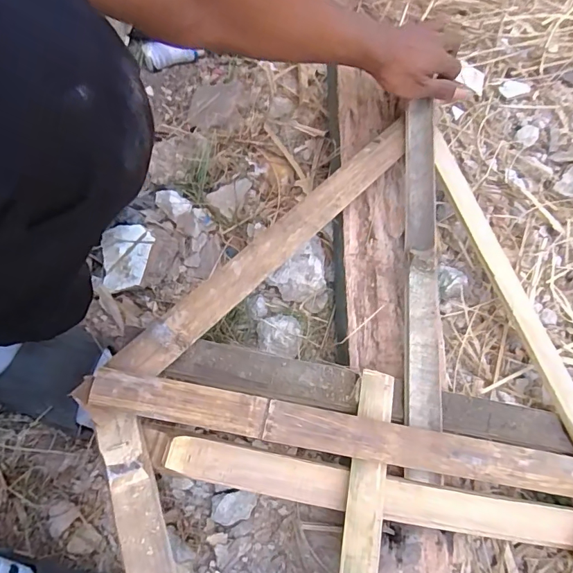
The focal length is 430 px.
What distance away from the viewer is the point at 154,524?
0.339m

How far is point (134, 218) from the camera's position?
1.802ft

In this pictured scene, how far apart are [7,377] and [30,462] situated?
0.090 meters

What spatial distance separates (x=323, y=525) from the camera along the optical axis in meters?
0.423

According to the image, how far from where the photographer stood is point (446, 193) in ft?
1.752

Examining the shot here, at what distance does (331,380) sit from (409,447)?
0.093 meters

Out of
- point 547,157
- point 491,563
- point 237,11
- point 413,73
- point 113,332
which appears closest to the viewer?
point 237,11

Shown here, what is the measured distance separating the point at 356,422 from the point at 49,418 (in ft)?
1.028

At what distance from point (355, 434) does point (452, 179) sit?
0.342 metres

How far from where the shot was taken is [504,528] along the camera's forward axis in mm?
374

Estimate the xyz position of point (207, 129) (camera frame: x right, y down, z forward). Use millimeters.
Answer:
(-107, -213, 607)

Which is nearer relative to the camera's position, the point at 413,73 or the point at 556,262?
the point at 413,73

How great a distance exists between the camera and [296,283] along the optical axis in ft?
1.680

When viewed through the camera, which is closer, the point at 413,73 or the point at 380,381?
the point at 380,381

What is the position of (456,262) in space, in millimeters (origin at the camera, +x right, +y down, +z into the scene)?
(224, -31, 556)

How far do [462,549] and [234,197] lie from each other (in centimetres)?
47.5

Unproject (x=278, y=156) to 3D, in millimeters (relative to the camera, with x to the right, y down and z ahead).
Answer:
(-10, -179, 609)

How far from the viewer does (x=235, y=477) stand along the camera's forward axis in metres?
0.368

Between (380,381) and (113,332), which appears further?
(113,332)

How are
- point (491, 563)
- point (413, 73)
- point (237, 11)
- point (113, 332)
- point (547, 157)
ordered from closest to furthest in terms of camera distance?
point (237, 11) < point (491, 563) < point (413, 73) < point (113, 332) < point (547, 157)

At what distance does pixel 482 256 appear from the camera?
0.494 meters

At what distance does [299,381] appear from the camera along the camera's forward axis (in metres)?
0.407

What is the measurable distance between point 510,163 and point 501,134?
0.187 ft
